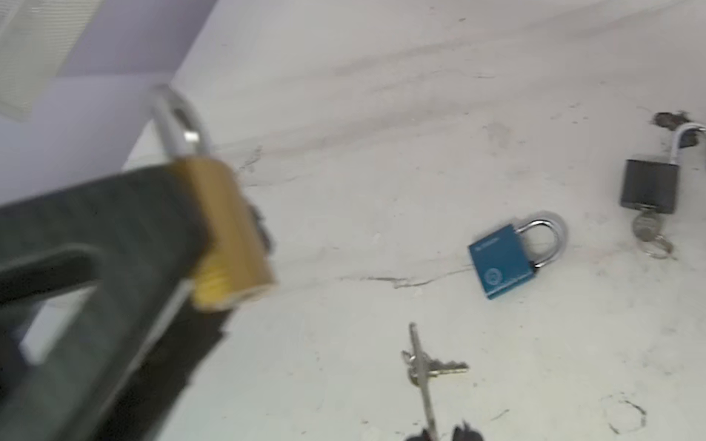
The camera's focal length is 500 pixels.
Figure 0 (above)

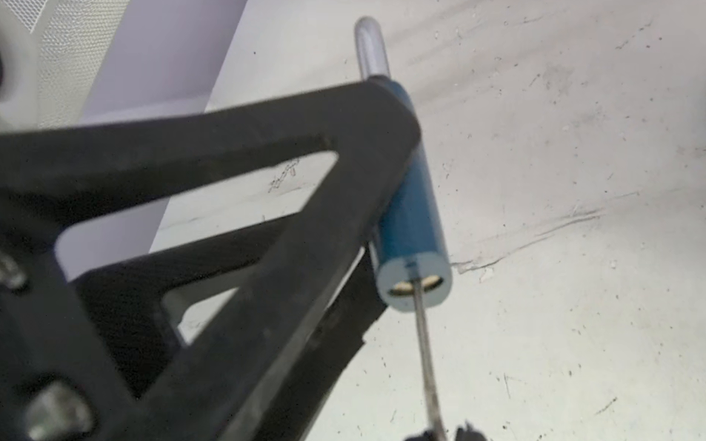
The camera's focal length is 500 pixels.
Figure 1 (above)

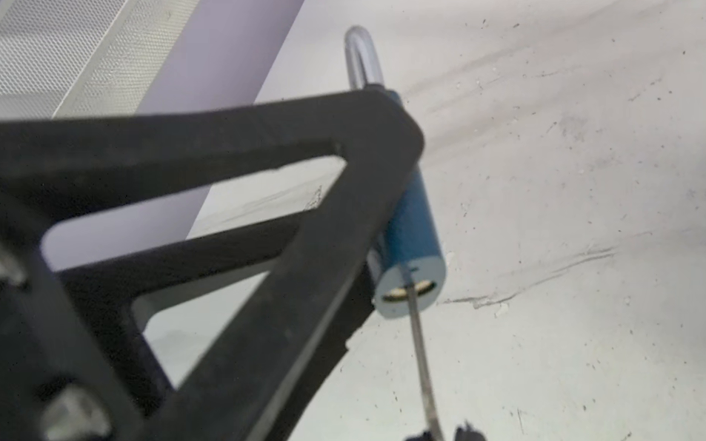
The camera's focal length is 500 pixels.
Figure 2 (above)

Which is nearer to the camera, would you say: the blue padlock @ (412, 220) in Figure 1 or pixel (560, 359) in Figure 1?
blue padlock @ (412, 220) in Figure 1
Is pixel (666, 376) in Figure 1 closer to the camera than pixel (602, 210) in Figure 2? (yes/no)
Yes.
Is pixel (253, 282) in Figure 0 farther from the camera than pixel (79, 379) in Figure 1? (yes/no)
Yes.
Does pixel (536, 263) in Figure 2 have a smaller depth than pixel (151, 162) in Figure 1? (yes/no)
No.
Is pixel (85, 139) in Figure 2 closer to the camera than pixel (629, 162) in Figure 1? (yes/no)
Yes.
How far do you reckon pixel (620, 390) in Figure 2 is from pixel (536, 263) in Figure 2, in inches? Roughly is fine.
3
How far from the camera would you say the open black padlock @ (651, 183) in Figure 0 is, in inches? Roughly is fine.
11
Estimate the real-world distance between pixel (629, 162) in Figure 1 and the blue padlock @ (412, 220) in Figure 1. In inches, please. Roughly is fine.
9
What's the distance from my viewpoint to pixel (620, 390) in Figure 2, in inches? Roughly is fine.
10
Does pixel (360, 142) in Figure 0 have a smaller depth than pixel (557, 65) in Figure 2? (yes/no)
No.
